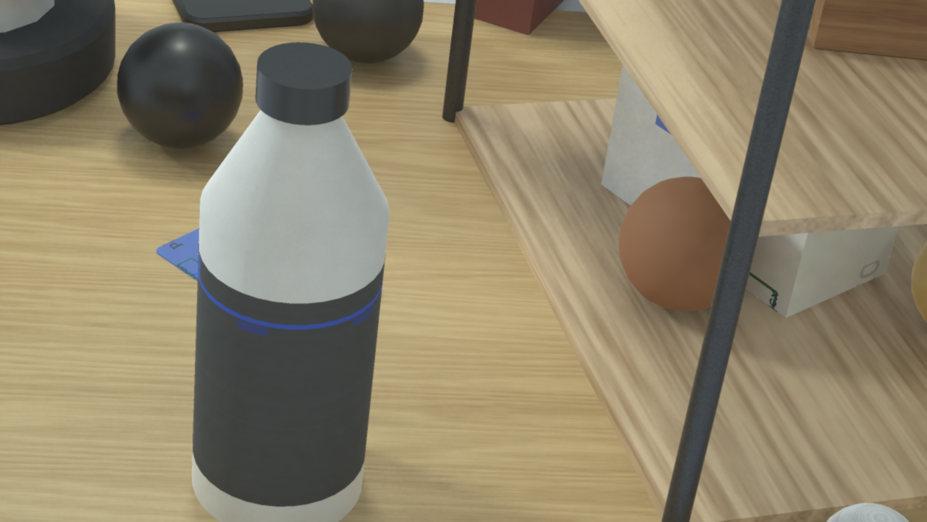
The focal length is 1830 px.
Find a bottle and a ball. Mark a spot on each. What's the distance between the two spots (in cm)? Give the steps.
Bottle: at (288, 302), depth ≈ 59.2 cm
Ball: at (179, 85), depth ≈ 81.6 cm
Offset across the image ≈ 11.5 cm
Depth offset = 81.6 - 59.2 = 22.4 cm
Straight-line distance = √(offset across the image² + depth offset²) = √(11.5² + 22.4²) = 25.2 cm
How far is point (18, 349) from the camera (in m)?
0.722
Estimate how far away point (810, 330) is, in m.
0.780
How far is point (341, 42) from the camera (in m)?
0.914
